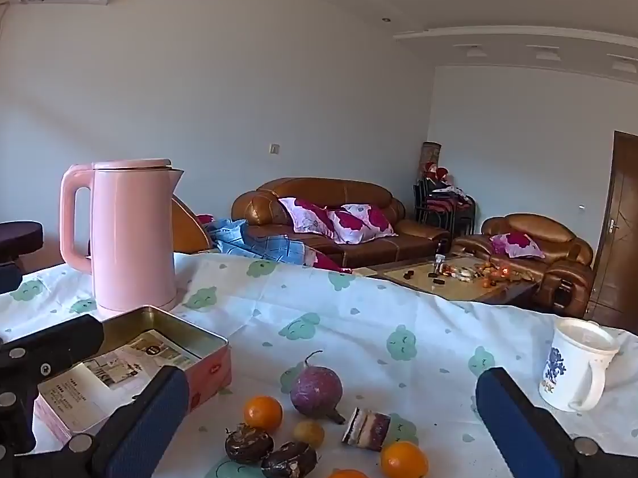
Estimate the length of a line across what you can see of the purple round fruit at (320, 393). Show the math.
Physical size: about 4.8 cm
Edge pixels: (291, 388), (341, 397)
Apparent size = sqrt((341 - 291)^2 + (397 - 388)^2) = 51 px
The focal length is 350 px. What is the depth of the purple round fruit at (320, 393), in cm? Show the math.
Depth = focal length * physical size / apparent size = 350 * 4.8 / 51 = 32.9 cm
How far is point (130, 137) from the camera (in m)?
2.10
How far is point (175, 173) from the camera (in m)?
0.47
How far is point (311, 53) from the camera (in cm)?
296.4
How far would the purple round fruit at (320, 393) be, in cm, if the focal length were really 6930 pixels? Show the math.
Depth = focal length * physical size / apparent size = 6930 * 4.8 / 51 = 652.2 cm
